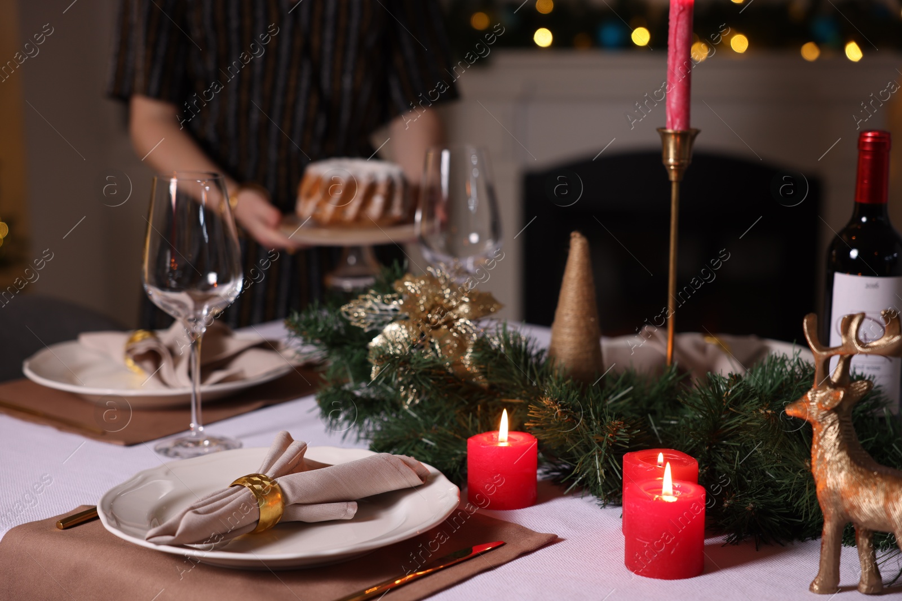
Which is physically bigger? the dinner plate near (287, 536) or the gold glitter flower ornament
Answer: The dinner plate
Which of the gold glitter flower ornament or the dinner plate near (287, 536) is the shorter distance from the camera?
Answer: The dinner plate
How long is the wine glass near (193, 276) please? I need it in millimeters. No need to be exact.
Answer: 260 mm
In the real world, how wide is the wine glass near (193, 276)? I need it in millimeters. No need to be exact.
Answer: 93 mm
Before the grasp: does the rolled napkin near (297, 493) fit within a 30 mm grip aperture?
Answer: No
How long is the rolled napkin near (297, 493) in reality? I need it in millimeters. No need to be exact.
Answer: 216 mm
